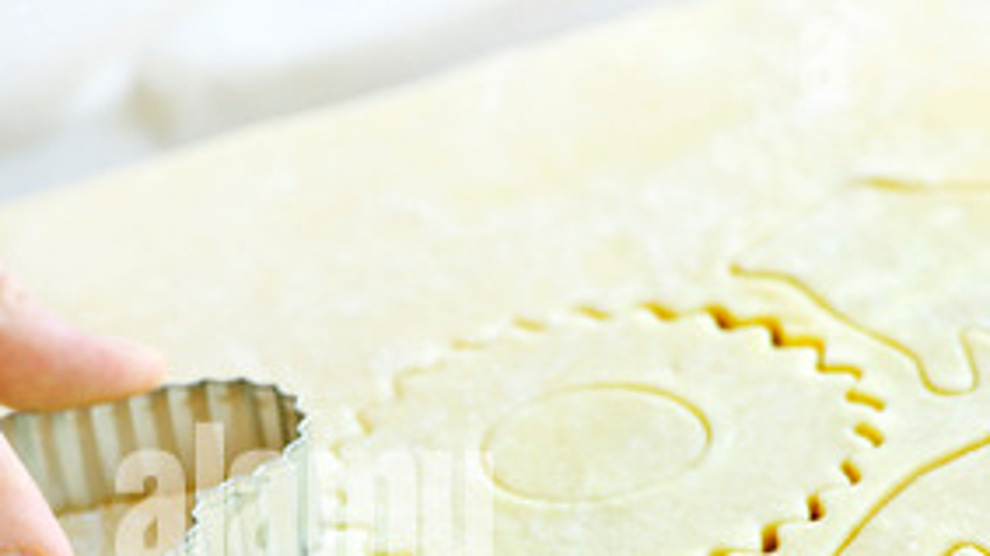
The estimate for the length of the circular cutout seen at (596, 445) is 1.5 inches.
